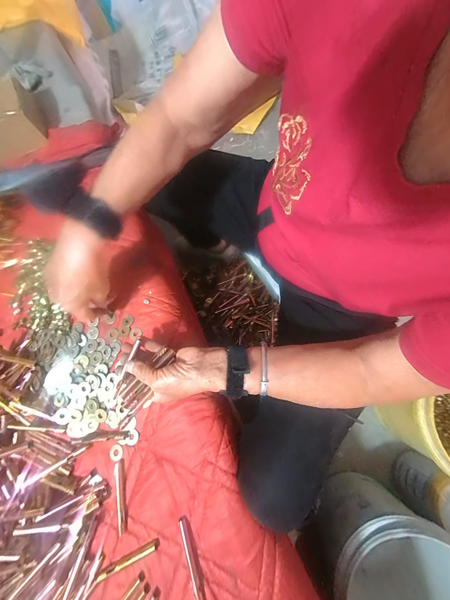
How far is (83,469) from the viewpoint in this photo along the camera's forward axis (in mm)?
340

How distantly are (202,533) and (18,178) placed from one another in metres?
0.670

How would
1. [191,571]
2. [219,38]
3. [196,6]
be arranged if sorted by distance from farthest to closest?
[196,6]
[191,571]
[219,38]

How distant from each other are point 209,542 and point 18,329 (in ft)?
1.530

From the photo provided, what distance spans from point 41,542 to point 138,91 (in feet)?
5.272

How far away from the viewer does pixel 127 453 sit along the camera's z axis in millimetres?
342

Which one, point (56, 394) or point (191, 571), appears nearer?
point (191, 571)

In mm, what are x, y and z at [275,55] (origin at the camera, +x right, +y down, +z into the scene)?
(44, -213, 196)

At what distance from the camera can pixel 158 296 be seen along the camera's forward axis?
401 millimetres

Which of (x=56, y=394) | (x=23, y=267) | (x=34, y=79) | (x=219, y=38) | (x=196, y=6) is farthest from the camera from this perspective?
(x=196, y=6)

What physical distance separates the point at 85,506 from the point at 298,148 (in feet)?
1.752

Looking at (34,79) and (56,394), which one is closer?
(56,394)

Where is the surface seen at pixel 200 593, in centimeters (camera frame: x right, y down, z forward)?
(-3.0, 36.3, 27.8)

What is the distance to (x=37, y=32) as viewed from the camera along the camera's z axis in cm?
70.5

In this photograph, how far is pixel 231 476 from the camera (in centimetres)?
30.9

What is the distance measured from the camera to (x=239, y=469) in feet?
1.003

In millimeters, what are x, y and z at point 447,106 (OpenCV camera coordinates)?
(133, -115, 134)

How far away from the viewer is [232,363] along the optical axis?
0.926ft

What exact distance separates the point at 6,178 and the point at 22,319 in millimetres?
268

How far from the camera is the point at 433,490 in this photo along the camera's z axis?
53.3 centimetres

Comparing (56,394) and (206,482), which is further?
(56,394)

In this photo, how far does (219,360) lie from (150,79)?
147.1 centimetres

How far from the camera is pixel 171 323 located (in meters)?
0.383
